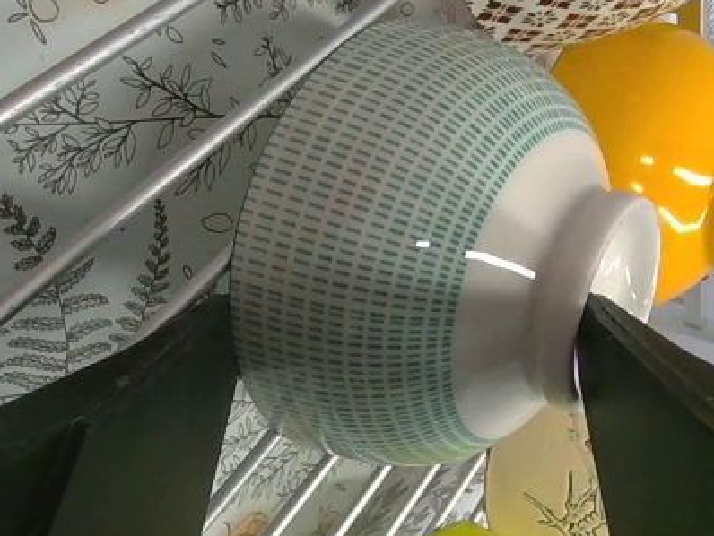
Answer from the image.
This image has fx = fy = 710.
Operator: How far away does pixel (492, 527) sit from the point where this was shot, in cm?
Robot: about 26.1 cm
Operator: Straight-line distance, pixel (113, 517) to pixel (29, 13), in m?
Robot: about 0.102 m
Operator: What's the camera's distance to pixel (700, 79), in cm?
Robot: about 20.6 cm
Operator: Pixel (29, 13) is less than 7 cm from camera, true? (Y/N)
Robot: N
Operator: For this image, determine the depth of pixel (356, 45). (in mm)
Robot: about 144 mm
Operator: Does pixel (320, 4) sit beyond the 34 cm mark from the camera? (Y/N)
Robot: N
